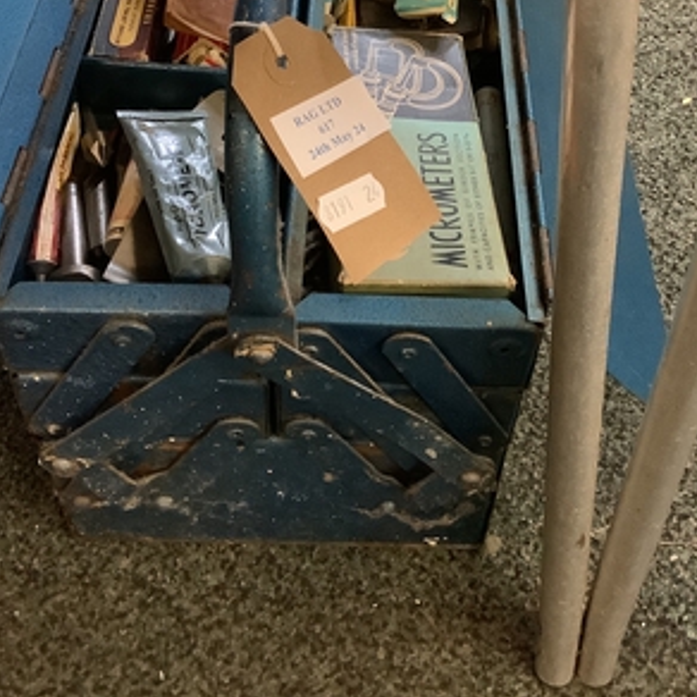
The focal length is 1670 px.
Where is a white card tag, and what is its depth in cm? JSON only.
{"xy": [330, 125], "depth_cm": 68.7}
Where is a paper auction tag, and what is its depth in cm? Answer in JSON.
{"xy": [332, 144], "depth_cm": 68.8}
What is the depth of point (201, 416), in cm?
79.3
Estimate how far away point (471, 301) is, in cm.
77.3
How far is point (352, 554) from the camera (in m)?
0.891
